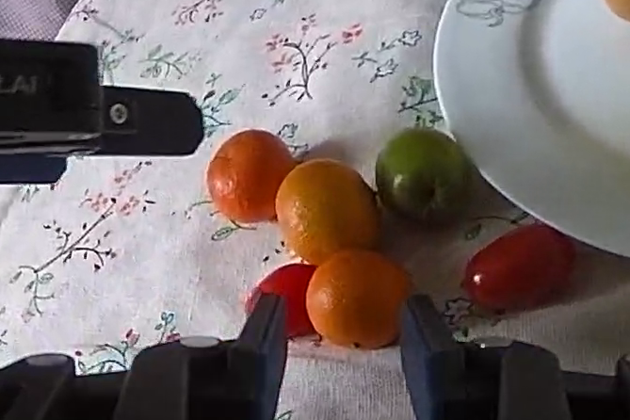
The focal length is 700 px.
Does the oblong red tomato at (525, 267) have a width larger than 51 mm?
Nope
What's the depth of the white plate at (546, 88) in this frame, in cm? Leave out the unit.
23.2
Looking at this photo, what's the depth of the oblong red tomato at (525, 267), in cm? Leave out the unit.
18.1
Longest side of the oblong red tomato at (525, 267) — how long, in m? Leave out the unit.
0.032
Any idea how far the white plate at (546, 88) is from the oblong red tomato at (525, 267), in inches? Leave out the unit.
3.0
